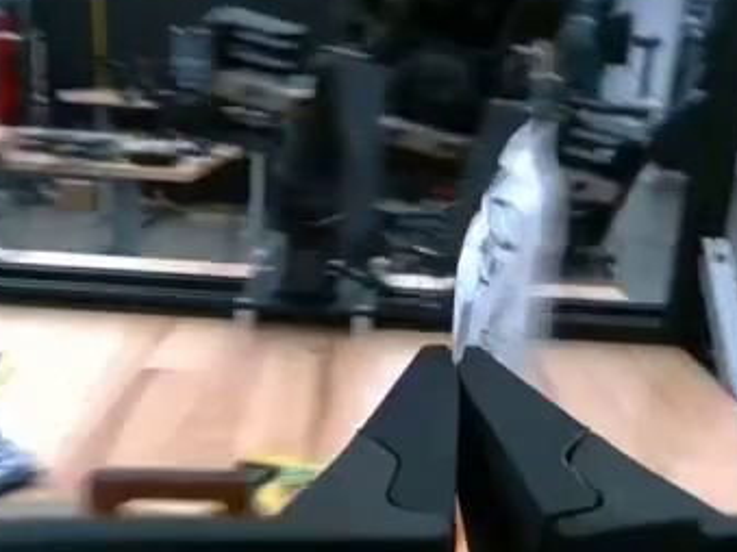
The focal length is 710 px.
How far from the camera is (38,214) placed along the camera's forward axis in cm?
390.0

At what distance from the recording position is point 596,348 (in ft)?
2.128

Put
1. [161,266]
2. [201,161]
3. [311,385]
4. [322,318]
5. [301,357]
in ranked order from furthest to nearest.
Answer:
[201,161] > [161,266] > [322,318] > [301,357] > [311,385]

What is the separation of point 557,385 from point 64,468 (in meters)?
0.362

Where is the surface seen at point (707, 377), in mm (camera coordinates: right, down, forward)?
(292, 87, 596)

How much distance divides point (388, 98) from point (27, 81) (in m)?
4.165

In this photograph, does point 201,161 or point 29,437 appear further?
point 201,161

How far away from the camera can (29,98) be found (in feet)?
12.721

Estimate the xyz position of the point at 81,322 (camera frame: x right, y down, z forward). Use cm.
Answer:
(-25.4, 4.1, 63.2)

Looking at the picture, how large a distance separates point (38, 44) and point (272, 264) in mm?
4037

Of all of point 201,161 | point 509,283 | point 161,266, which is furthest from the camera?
point 201,161

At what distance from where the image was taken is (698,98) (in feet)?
1.965

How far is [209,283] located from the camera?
27.72 inches

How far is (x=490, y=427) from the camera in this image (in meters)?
0.078

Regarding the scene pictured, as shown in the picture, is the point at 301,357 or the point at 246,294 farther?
the point at 246,294

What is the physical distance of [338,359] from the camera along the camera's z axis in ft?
1.923

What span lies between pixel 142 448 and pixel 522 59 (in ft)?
1.049

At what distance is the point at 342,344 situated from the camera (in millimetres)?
617

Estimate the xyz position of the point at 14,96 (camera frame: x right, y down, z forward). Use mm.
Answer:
(-1933, -981, 3866)

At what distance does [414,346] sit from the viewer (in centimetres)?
62.8

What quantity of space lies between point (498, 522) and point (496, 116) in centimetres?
21.2

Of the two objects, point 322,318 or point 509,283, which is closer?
point 509,283
